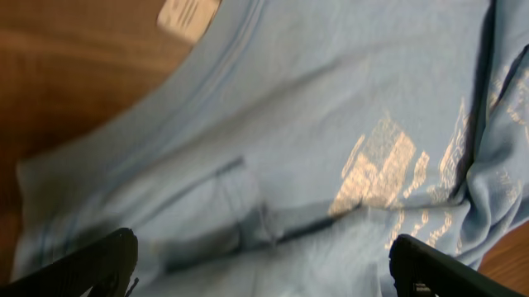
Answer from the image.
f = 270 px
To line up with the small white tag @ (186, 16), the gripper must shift left.
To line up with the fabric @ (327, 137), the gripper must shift right.
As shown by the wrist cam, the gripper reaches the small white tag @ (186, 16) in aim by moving up.
